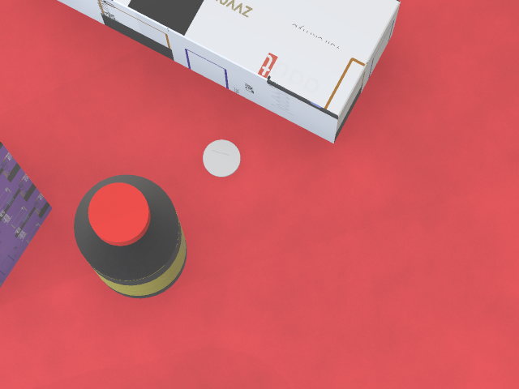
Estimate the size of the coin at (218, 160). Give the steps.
Real span: about 2.1 cm
Endpoints: (208, 171), (234, 145)
Span in the image = sqrt((234 - 208)^2 + (171 - 145)^2) = 37 px
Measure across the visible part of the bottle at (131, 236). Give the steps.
Real span: about 5.2 cm
Endpoints: (86, 259), (176, 214)
Span in the image = sqrt((176 - 86)^2 + (259 - 214)^2) = 101 px
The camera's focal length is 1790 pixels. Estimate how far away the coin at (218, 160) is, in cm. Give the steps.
Distance = focal length * real span / span in the image = 1790 * 2.1 / 37 = 101.6 cm
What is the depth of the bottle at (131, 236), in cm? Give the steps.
Distance = focal length * real span / span in the image = 1790 * 5.2 / 101 = 92.2 cm
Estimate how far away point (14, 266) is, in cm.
103.1
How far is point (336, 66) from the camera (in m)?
0.971
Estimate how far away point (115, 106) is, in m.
1.047
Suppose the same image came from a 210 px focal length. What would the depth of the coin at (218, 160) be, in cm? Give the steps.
Distance = focal length * real span / span in the image = 210 * 2.1 / 37 = 11.9 cm
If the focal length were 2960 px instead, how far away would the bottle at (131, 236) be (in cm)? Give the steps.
Distance = focal length * real span / span in the image = 2960 * 5.2 / 101 = 152.4 cm
